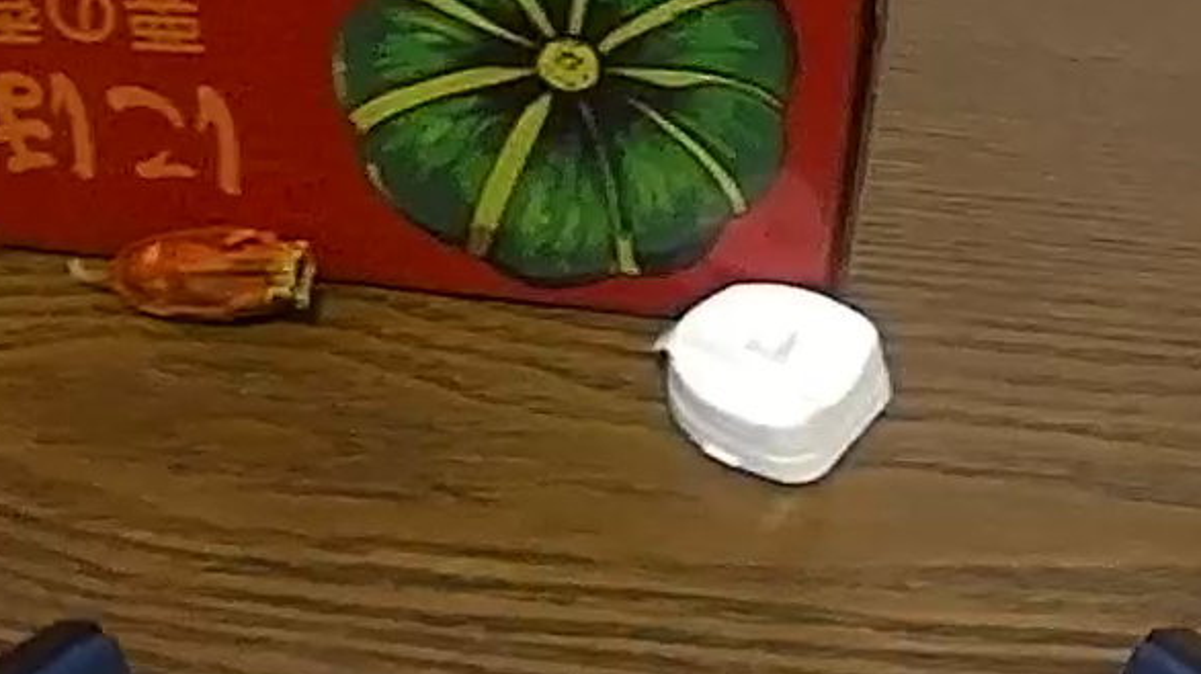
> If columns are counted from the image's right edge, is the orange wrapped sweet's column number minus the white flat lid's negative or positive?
Positive.
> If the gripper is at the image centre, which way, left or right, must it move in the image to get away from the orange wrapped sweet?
Right.
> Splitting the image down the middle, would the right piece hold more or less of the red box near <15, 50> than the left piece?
Less.
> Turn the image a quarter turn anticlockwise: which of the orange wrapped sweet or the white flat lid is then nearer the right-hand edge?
The white flat lid.
